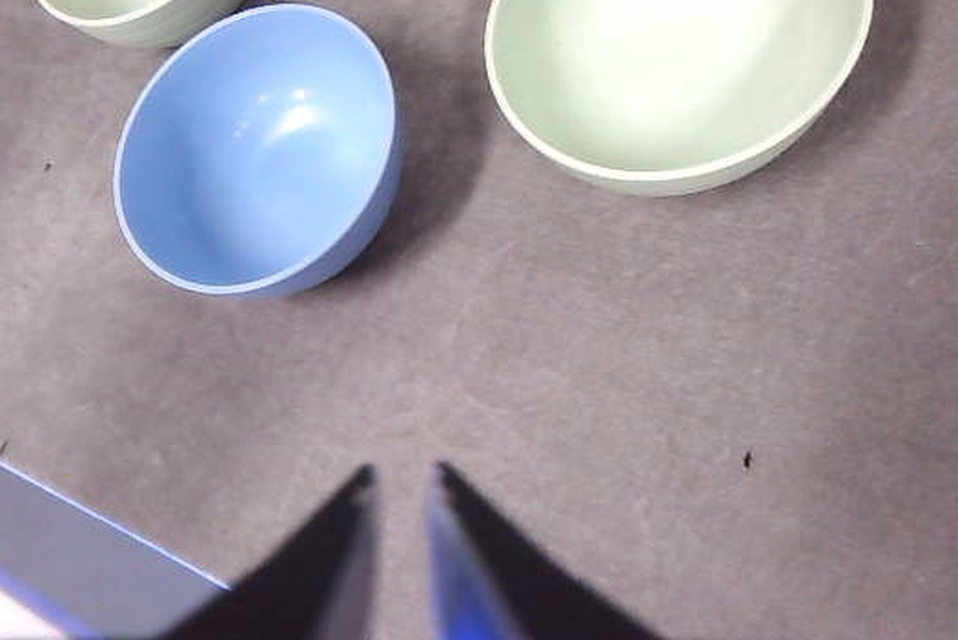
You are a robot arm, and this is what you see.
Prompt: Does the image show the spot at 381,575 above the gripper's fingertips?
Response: No.

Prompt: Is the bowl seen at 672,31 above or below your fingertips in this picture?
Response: In the picture, the bowl seen at 672,31 is above the fingertips.

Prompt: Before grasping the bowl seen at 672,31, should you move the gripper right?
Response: Yes.

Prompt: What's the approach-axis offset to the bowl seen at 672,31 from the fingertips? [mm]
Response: Estimated 265 mm.

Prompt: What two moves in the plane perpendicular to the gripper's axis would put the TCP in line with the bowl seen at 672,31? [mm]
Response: It's 117 mm to the right and 62 mm up in the gripper's frame.

